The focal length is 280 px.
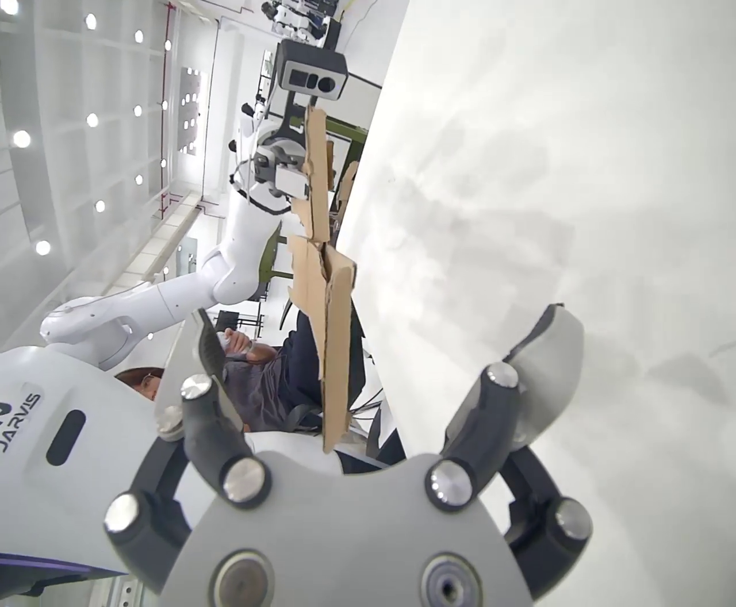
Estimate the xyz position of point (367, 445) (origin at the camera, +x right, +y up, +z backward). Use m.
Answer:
(0.032, -0.495, -0.858)

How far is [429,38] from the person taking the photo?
1.299ft

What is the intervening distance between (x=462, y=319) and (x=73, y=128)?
6.421 meters

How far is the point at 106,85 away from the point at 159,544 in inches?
278.20

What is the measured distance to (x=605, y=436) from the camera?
0.146 m

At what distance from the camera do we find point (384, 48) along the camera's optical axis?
2.221m

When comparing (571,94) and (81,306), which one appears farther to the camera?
(81,306)

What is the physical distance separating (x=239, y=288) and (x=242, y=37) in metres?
7.082

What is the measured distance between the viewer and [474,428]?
0.066 m

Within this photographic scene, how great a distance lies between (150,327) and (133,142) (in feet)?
23.007

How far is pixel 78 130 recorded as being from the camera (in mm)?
4053

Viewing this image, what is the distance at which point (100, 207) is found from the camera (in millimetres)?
4810

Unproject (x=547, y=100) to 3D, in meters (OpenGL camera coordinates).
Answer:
(0.154, 0.153, -0.206)

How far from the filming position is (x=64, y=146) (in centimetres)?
387.9

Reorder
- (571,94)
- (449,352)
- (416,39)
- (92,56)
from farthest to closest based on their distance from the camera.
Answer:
(92,56) → (416,39) → (449,352) → (571,94)

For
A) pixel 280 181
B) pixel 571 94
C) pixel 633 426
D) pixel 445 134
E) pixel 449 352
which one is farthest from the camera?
pixel 445 134

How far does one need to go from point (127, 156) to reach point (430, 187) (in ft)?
23.621

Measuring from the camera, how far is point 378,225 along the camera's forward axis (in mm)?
508

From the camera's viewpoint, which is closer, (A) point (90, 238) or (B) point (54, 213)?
(B) point (54, 213)

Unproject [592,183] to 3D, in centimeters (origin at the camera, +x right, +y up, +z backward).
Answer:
(15.7, 7.1, -17.1)

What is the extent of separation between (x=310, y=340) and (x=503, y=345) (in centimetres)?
67.5

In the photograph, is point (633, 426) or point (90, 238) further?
point (90, 238)

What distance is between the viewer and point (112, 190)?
501.0 cm
